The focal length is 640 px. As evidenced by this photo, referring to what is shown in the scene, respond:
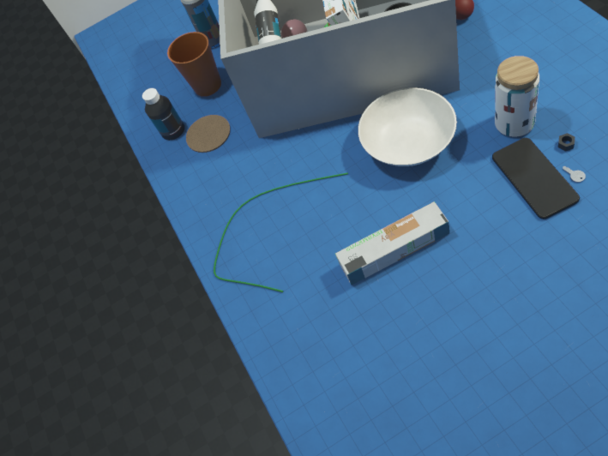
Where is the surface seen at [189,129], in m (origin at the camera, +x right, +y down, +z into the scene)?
(-0.235, -0.203, 1.322)

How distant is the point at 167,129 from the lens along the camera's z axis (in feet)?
4.25

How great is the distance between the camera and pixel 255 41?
1.41 meters

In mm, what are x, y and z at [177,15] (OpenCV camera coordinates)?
(-302, -511, 1531)

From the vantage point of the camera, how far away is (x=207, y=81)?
1.33 meters

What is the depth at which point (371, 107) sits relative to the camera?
1.18 metres

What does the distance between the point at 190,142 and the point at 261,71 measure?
260mm

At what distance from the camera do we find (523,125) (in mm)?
1097

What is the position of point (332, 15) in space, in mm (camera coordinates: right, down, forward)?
(51, -382, 1145)

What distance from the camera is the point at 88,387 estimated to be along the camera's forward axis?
6.812ft

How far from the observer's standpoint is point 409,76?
116.8 centimetres

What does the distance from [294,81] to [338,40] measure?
4.52 inches

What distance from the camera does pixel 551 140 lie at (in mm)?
1108

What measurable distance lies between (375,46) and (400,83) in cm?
10.8

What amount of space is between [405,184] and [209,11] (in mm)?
591

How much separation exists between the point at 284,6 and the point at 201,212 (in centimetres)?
49.1

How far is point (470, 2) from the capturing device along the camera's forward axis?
126.5 cm
